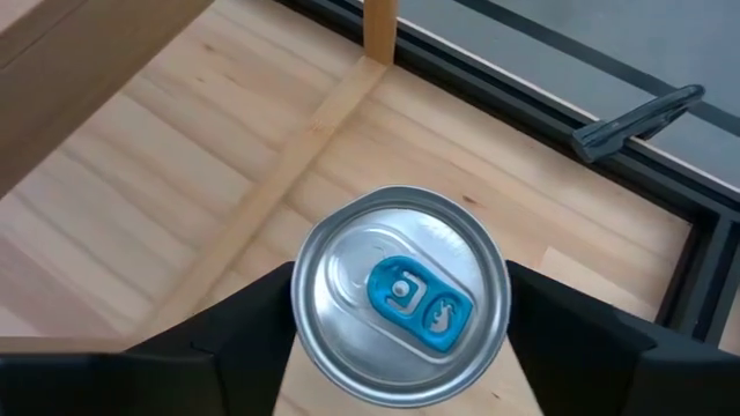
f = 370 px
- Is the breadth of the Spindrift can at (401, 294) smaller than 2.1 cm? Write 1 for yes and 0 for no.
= 0
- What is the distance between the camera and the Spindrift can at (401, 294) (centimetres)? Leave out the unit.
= 8.7
